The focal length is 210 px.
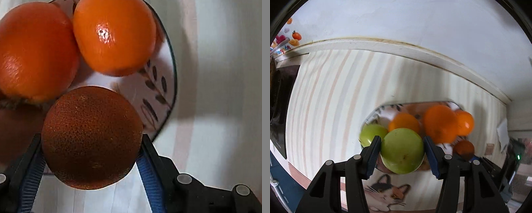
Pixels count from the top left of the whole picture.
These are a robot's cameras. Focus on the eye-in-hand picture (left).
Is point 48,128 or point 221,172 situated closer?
point 48,128

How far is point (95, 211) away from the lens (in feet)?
0.599

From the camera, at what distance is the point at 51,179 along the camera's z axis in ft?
0.647

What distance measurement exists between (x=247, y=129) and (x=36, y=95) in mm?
164

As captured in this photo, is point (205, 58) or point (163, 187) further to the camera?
point (205, 58)

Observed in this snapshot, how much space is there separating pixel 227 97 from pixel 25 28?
0.158 m

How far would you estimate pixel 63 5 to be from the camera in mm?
170

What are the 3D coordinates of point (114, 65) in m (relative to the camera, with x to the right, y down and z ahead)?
(-0.010, -0.025, 0.128)

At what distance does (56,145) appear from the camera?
0.090 meters

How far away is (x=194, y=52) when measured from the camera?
16.2cm

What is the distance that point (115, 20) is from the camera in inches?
4.41

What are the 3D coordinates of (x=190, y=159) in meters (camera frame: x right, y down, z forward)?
(0.049, 0.043, 0.161)

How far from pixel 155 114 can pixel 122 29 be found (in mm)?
63

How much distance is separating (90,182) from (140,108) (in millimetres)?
79

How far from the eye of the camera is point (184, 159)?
0.534 ft

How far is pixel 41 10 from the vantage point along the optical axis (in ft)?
0.409

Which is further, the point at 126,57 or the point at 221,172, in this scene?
the point at 221,172

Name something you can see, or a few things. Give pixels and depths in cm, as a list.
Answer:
- dark orange (92,138): 9.1 cm
